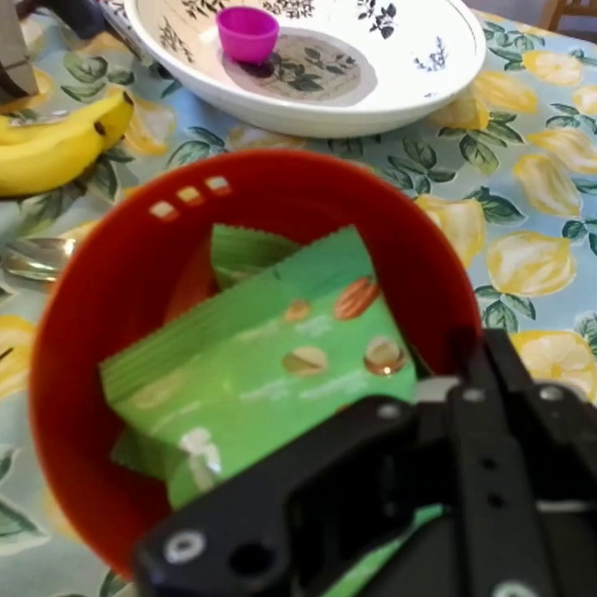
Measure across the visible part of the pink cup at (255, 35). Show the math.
Real size ≈ 5.5 cm
Edge pixels: (219, 35), (279, 35)
Apparent size = 279 - 219 = 60 px
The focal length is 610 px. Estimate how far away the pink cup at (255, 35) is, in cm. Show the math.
Distance = focal length · real size / apparent size = 610 · 5.5 / 60 = 55.9 cm
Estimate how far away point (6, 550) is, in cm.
29.8
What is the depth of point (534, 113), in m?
0.653
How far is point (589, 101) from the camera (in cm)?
68.9
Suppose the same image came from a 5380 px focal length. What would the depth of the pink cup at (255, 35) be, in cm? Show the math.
Distance = focal length · real size / apparent size = 5380 · 5.5 / 60 = 493.2 cm
